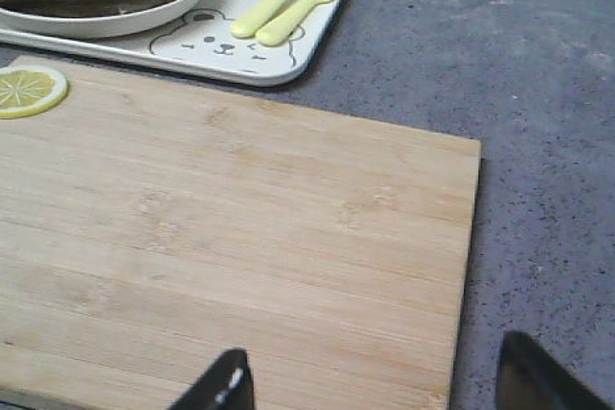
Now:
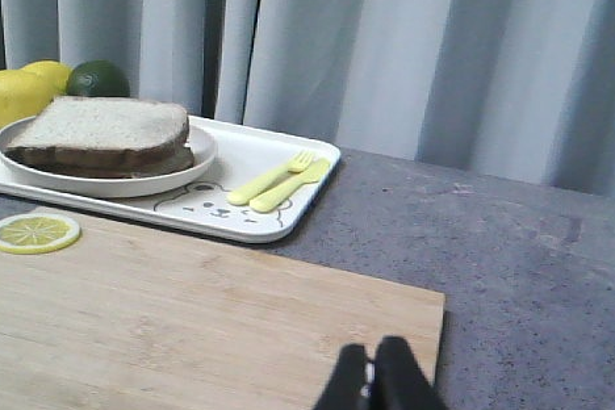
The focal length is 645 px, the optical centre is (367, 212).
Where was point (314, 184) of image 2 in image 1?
[329, 4]
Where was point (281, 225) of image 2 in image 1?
[294, 61]
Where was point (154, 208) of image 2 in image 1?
[149, 48]
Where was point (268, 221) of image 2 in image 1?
[279, 57]
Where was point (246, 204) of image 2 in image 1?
[252, 36]
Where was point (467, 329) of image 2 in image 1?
[505, 179]
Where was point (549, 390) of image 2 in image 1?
[596, 248]
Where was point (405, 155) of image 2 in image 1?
out of view
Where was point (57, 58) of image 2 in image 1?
out of view
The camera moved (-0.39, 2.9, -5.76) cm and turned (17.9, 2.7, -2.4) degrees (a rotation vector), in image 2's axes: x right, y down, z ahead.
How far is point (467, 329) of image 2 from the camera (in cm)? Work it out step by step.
Match in image 1: (505, 179)
Lens distortion: small
With the camera's turn undone = (505, 179) rotated by (-17.9, -2.7, 2.4) degrees = (474, 389)
Disparity in y = 389 - 329 = 60 px
Pixels from centre = 389 - 212 = 177 px
Depth = (focal length * move down - pixels from centre * move ahead) / disparity = (645 * 2.9 - 177 * (-5.76)) / 60 = (1870.5 - (-1019.52)) / 60 = 2890.02 / 60 = 48.2 cm
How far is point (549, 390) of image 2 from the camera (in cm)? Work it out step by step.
Match in image 1: (596, 248)
Lens distortion: small
With the camera's turn undone = (596, 248) rotated by (-17.9, -2.7, 2.4) degrees = (571, 468)
Disparity in y = 468 - 390 = 78 px
Pixels from centre = 468 - 212 = 256 px
Depth = (focal length * move down - pixels from centre * move ahead) / disparity = (645 * 2.9 - 256 * (-5.76)) / 78 = (1870.5 - (-1474.56)) / 78 = 3345.06 / 78 = 42.9 cm
